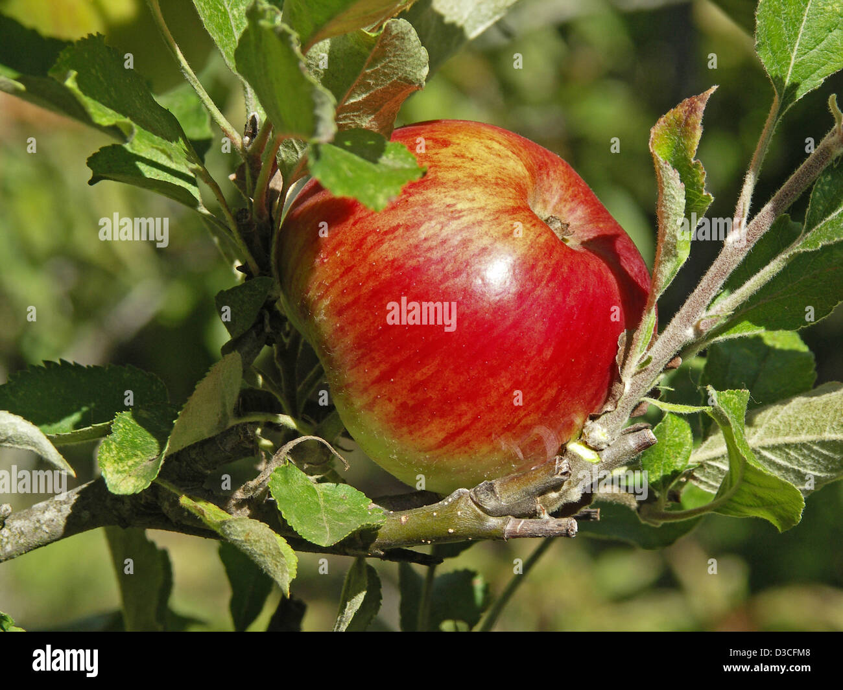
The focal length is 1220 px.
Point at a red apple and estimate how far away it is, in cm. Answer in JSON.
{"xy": [472, 275], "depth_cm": 24.2}
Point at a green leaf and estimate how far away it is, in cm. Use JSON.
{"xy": [677, 186], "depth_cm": 23.8}
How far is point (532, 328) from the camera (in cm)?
24.3
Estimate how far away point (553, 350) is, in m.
0.244
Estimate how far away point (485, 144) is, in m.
0.262
